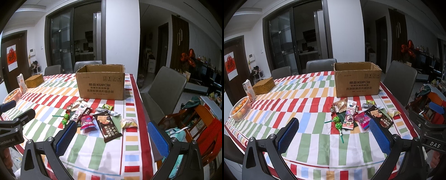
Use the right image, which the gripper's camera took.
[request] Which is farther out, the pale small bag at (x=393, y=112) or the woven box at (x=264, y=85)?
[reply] The woven box.
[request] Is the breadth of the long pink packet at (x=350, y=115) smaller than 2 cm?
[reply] No.
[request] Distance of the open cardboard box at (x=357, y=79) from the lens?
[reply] 38.2 cm.
